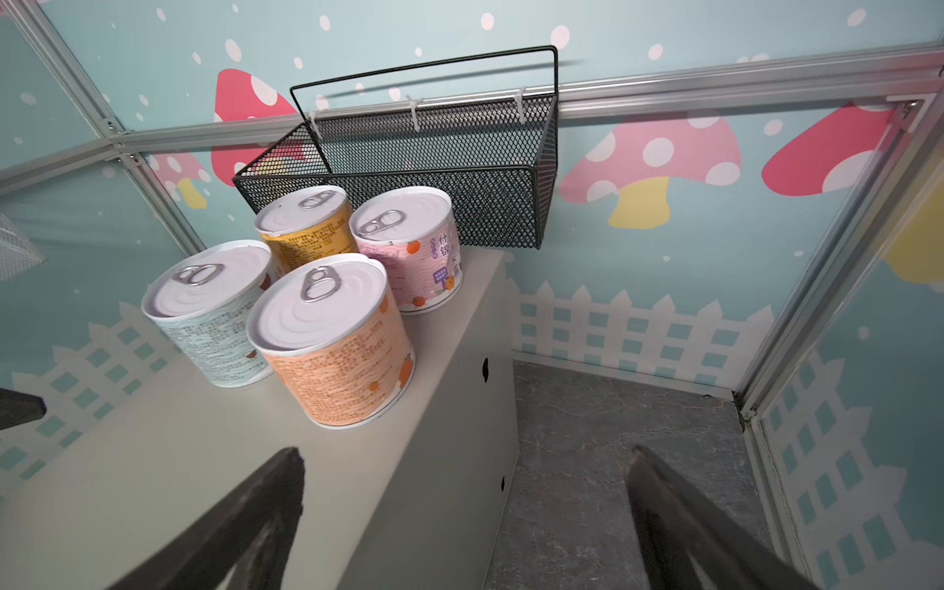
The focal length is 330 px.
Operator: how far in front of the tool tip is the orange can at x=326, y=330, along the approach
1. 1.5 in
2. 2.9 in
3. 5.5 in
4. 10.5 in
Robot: 2
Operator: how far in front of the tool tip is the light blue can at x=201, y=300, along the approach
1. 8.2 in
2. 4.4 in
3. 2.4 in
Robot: 2
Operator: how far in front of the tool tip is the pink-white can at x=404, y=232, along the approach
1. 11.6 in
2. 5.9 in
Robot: 2
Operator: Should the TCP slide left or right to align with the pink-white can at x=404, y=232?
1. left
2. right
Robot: 1
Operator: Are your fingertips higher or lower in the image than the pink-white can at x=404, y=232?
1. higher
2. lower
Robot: 2
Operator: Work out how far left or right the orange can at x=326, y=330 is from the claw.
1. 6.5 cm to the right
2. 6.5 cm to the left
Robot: 2
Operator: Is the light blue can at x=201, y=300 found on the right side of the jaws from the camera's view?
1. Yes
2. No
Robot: 2
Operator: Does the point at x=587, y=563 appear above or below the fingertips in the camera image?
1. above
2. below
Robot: 2
